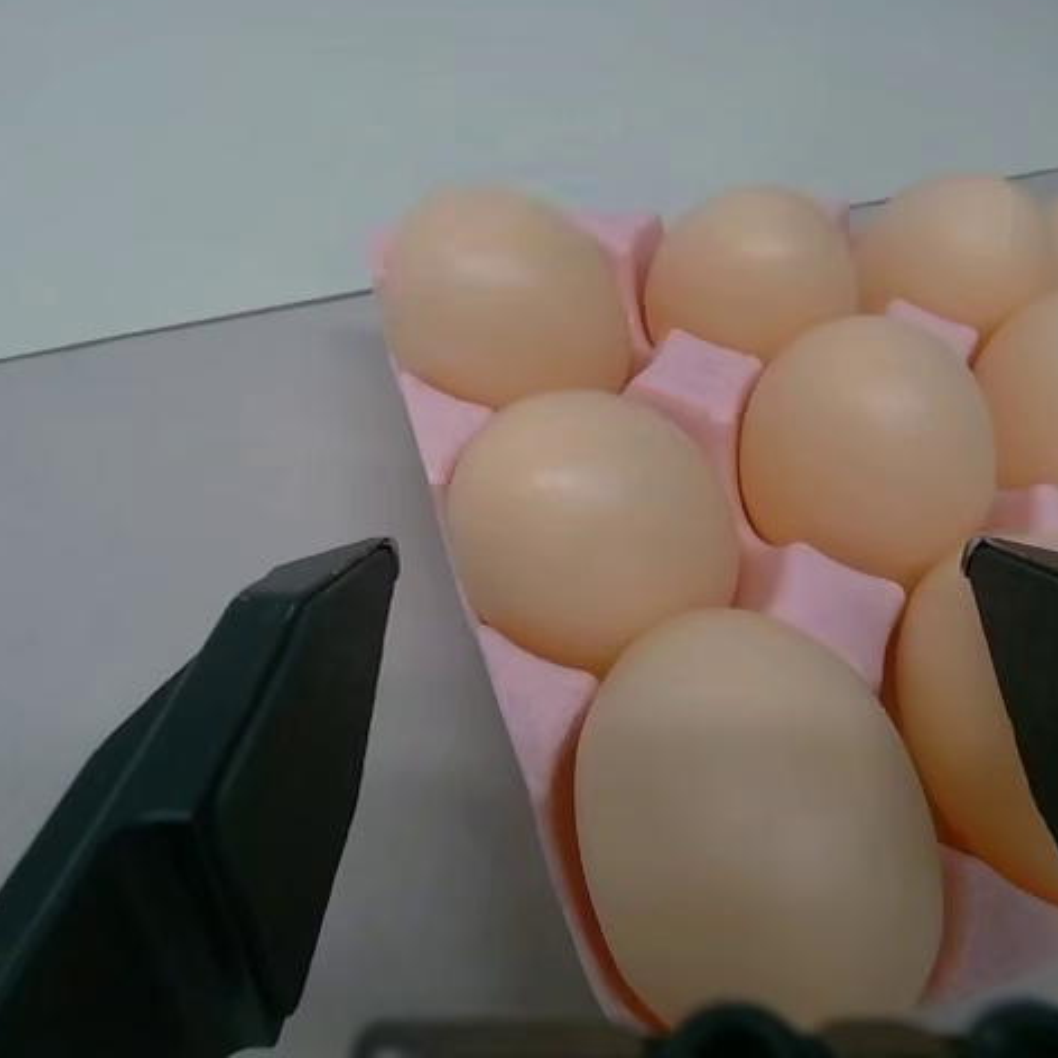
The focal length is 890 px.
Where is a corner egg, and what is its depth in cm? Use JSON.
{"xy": [754, 823], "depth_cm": 8.4}
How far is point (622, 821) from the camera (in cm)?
9.0
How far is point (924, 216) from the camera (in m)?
0.165
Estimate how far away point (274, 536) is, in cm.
14.6
